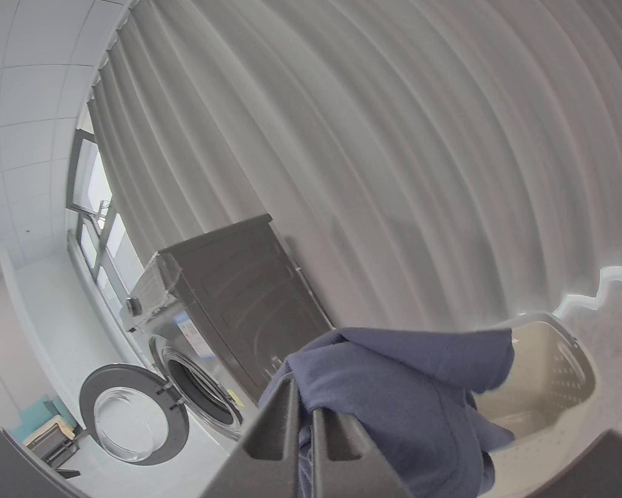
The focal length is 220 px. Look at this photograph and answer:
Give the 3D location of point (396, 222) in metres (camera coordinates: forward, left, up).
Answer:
(0.762, -0.305, 0.095)

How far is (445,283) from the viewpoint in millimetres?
690

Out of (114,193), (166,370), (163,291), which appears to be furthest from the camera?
(114,193)

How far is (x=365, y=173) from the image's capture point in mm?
756

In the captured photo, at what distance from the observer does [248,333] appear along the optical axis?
0.47 m

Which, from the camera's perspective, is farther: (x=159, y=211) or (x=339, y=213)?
(x=159, y=211)

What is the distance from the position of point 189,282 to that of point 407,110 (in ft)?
2.54

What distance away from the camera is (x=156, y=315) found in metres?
0.46

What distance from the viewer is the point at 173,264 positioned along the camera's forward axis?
0.40m

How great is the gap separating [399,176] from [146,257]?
1.64 meters

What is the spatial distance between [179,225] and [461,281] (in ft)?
4.43

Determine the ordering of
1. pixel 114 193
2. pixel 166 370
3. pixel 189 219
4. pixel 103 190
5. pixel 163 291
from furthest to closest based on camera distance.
pixel 103 190 → pixel 114 193 → pixel 189 219 → pixel 166 370 → pixel 163 291

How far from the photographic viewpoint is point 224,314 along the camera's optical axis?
0.45 meters

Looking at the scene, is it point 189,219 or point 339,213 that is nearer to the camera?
point 339,213

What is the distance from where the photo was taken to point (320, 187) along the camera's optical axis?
0.75 meters

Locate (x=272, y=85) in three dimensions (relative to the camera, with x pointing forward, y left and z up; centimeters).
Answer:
(71.2, 13.8, 61.5)

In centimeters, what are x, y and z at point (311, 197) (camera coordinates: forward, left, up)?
(84.8, -0.1, 20.0)

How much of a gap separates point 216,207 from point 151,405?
891 millimetres

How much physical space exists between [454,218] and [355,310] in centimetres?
52.8

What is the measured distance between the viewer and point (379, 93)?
0.62 metres

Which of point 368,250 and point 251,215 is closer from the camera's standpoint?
point 368,250

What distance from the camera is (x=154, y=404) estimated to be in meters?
0.59

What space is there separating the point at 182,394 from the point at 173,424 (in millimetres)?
129
